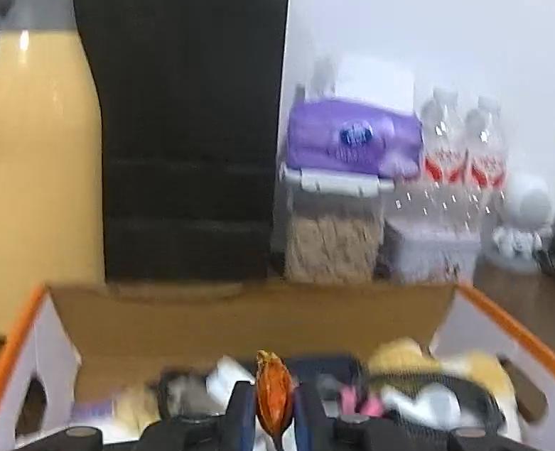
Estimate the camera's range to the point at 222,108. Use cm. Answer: 52.3 centimetres, roughly.
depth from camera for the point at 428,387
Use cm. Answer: Roughly 28.8 centimetres.
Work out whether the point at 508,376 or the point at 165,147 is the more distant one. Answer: Probably the point at 165,147.
